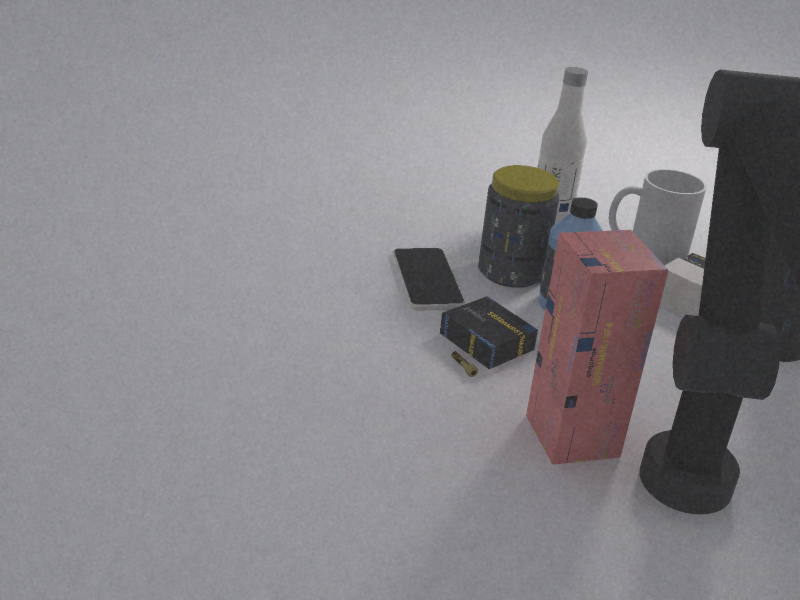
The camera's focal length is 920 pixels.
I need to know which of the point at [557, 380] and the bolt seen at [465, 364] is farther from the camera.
the bolt seen at [465, 364]
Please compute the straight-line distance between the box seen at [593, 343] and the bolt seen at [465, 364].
about 21.3 centimeters
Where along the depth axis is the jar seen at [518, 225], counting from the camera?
about 111.6 centimeters
